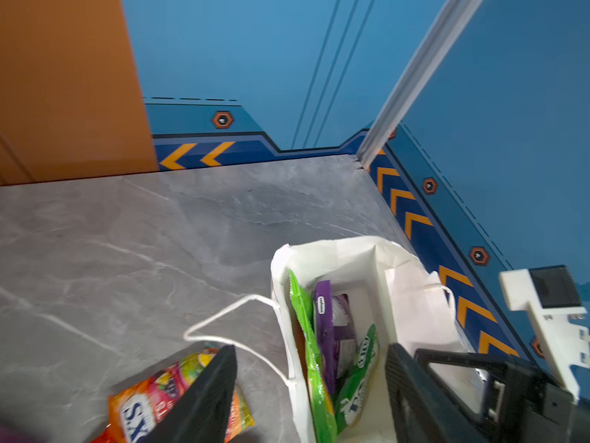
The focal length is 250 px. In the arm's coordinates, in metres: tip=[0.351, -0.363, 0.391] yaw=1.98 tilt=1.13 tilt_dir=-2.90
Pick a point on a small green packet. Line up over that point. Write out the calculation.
Small green packet: at (351, 394)
Going straight down, the gripper lands at: (225, 399)
Gap right in the picture ≈ 0.122 m
Gap up in the picture ≈ -0.001 m
Picture right, in the arm's axes = (cos(yaw), sin(yaw)) = (cos(1.98), sin(1.98)) = (-0.398, 0.917)
Picture up, in the arm's axes = (-sin(yaw), cos(yaw)) = (-0.917, -0.398)
Move = gap right × picture right + gap up × picture up = 0.122 × (-0.398, 0.917) + (-0.001) × (-0.917, -0.398) = (-0.048, 0.112) m
Goal = tip + move = (0.351, -0.363) + (-0.048, 0.112) = (0.303, -0.251) m
Distance to move = √((-0.048)² + 0.112²) = 0.122 m
Already lined up (within 0.02 m)? 0.122 ≥ 0.02, so no
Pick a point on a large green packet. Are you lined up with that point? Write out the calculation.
Large green packet: at (322, 409)
Going straight down, the gripper lands at: (225, 399)
Gap right in the picture ≈ 0.072 m
Gap up in the picture ≈ -0.014 m
Picture right, in the arm's axes = (cos(yaw), sin(yaw)) = (cos(1.98), sin(1.98)) = (-0.398, 0.917)
Picture up, in the arm's axes = (-sin(yaw), cos(yaw)) = (-0.917, -0.398)
Move = gap right × picture right + gap up × picture up = 0.072 × (-0.398, 0.917) + (-0.014) × (-0.917, -0.398) = (-0.016, 0.072) m
Goal = tip + move = (0.351, -0.363) + (-0.016, 0.072) = (0.335, -0.291) m
Distance to move = √((-0.016)² + 0.072²) = 0.074 m
Lined up (within 0.02 m)? 0.074 ≥ 0.02, so no
